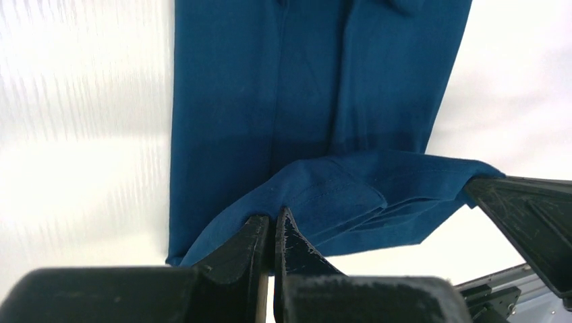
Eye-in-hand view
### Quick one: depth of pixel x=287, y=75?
7.9 in

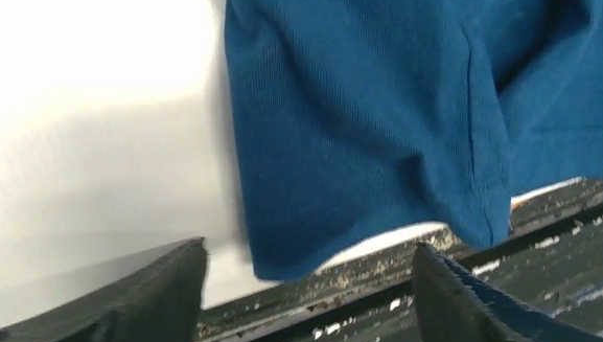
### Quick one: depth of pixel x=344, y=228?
6.6 in

